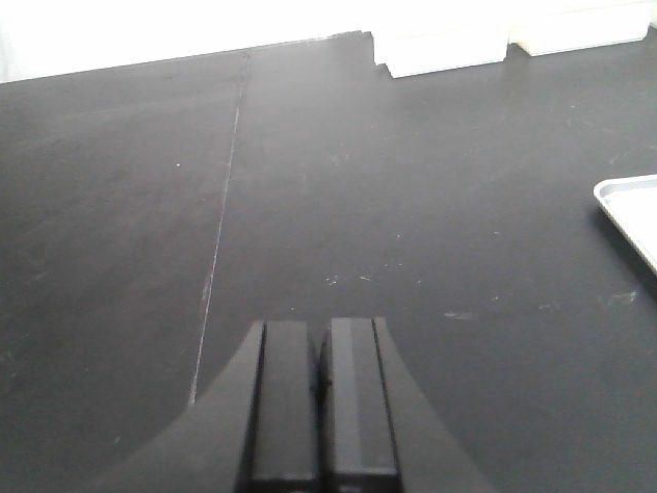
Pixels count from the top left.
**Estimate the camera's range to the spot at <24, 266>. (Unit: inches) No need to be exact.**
~15 inches

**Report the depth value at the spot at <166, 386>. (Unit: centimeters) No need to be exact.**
~28 centimeters

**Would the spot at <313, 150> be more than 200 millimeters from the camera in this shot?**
yes

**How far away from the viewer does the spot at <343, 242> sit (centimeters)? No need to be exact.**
~36 centimeters

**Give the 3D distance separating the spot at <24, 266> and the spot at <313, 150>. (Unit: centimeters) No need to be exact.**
~26 centimeters

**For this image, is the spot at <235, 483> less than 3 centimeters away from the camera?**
no

